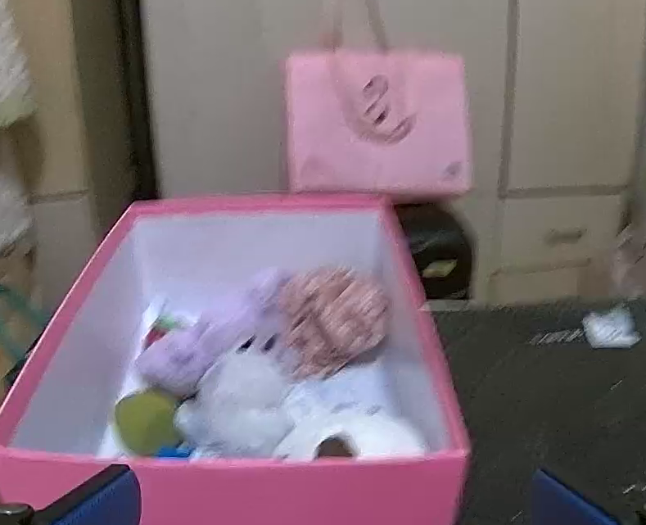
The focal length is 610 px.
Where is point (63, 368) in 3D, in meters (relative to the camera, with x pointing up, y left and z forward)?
(-0.055, 0.142, 0.309)

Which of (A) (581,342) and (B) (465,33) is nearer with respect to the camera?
(A) (581,342)

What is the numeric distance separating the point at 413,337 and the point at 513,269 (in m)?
1.084

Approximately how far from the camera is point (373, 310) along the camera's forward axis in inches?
16.90

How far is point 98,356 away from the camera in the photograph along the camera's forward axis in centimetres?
36.5

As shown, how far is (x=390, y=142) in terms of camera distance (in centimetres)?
103.6

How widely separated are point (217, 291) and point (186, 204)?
0.075 m

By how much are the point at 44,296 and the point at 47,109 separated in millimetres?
430

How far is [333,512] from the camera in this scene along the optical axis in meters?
0.226

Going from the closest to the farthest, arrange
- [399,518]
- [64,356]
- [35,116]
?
[399,518], [64,356], [35,116]

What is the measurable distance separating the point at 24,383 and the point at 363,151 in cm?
83.5

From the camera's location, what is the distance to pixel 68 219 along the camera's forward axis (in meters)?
1.238

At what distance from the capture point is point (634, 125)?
49.11 inches

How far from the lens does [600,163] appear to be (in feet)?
4.177

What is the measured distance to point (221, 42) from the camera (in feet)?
3.415

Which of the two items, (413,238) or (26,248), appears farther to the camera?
(26,248)

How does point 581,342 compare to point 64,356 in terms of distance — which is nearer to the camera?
point 64,356

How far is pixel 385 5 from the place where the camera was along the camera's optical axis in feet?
3.471

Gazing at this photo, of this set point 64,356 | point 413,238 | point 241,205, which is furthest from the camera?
point 413,238

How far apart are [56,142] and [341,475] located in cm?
114.8

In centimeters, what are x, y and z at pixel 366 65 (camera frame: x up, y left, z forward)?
(34.6, -7.5, 103.6)

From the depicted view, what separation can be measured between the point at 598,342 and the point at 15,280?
3.439 feet

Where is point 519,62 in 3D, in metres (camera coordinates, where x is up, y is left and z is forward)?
(0.410, -0.391, 1.145)
